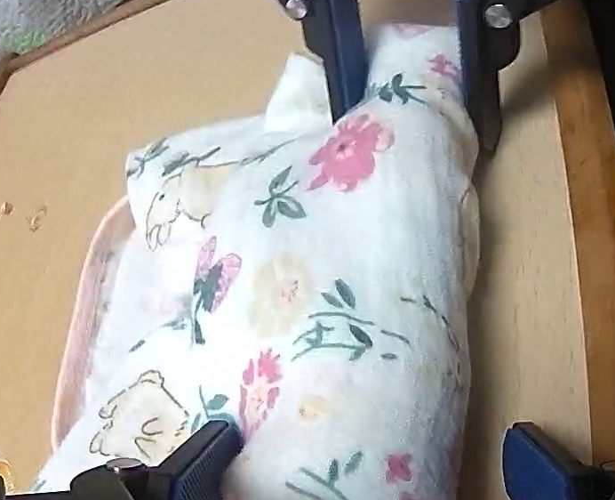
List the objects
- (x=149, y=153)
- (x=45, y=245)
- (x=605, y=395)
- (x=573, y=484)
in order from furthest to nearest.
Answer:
(x=45, y=245) > (x=149, y=153) > (x=605, y=395) > (x=573, y=484)

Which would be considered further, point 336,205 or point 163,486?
point 336,205

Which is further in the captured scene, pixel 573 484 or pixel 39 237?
pixel 39 237

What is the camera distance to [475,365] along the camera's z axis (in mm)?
180

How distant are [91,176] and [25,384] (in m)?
0.11

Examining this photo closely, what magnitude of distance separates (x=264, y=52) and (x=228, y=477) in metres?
0.23

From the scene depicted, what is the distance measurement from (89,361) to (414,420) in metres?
0.15

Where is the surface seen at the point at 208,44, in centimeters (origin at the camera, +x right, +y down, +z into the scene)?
(-5.4, -10.8, 34.1)

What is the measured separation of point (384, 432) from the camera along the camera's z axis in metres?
0.14

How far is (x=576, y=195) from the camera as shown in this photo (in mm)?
191

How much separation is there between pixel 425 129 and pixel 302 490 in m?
0.10

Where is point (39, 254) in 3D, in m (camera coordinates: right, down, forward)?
(-0.135, 0.001, 0.318)

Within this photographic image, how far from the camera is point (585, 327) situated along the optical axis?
0.557ft

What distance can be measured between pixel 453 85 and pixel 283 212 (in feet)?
0.23

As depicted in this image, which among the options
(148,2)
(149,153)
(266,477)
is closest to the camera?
(266,477)

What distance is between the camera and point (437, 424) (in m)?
0.14

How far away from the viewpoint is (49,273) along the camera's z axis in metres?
0.30

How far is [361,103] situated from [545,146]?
0.06m

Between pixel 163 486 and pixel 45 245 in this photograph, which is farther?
pixel 45 245

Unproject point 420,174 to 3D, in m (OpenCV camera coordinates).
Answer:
(0.029, -0.020, 0.173)

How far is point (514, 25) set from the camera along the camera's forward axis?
18.6cm

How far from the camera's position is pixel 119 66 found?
37.7 centimetres

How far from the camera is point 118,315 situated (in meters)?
0.25
